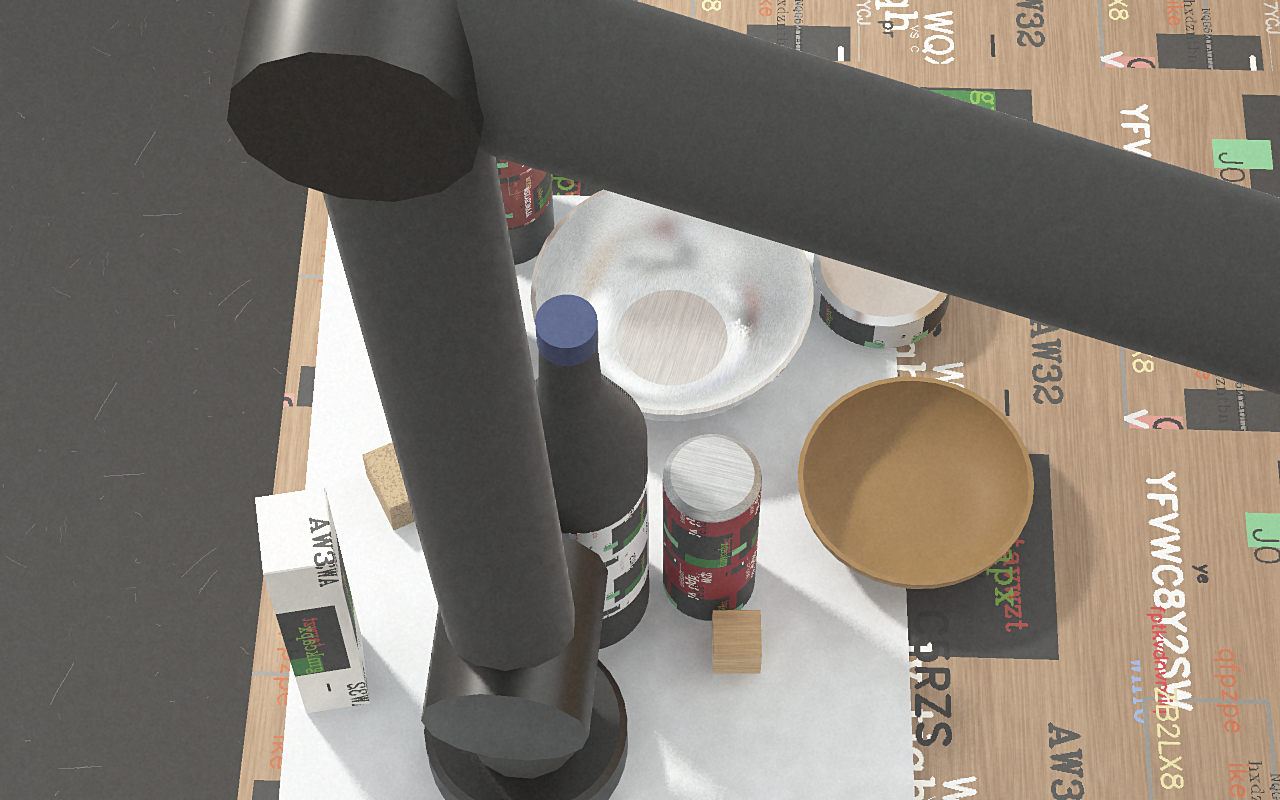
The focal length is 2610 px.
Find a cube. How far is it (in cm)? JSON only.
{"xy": [736, 641], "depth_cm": 146.1}
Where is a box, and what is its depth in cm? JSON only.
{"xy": [312, 598], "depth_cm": 134.6}
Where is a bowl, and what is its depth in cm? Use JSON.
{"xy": [678, 302], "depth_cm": 159.8}
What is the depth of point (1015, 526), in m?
1.494
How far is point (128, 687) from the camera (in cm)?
227.4
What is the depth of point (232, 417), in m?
2.406
